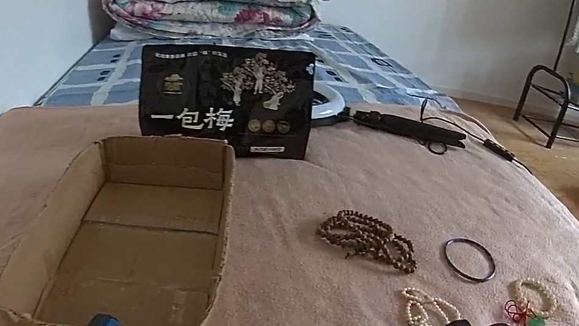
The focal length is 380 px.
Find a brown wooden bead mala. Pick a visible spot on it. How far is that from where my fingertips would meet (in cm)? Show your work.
Where the fingertips would meet: pixel (276, 311), depth ≈ 13.1 cm
Brown wooden bead mala: pixel (359, 233), depth ≈ 39.3 cm
Forward = object depth - fingertip depth = 39.3 - 13.1 = 26.2 cm
Right of the fingertips ≈ 8.6 cm
Down from the fingertips ≈ -1.2 cm
Total distance = √(forward² + right² + down²) = √(26.2² + 8.6² + (-1.2)²) = 27.6 cm
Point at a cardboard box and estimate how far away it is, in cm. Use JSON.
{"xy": [129, 236], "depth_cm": 37.2}
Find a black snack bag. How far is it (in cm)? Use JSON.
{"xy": [249, 99], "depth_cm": 49.6}
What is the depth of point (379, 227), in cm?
43.0
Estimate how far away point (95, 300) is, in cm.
29.9
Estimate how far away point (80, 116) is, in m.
0.575
